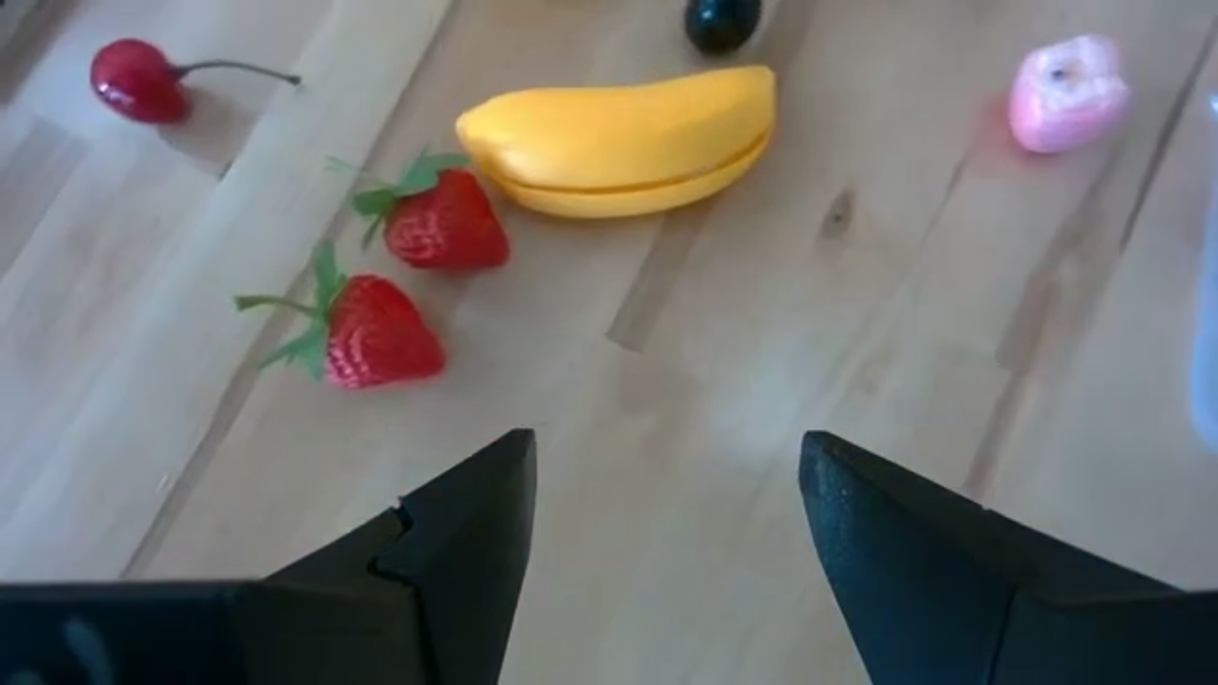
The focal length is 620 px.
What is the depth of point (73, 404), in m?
0.186
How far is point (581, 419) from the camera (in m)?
0.185
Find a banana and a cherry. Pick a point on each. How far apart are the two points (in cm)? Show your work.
Banana: at (619, 141), depth: about 16.4 cm
Cherry: at (132, 77), depth: about 18.0 cm
Difference in the image plane: about 14.6 cm
Depth difference = 18.0 - 16.4 = 1.6 cm
Straight-line distance = sqrt(difference in the image plane^2 + depth difference^2) = sqrt(14.6^2 + 1.6^2) = 14.7 cm
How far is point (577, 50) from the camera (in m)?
0.200
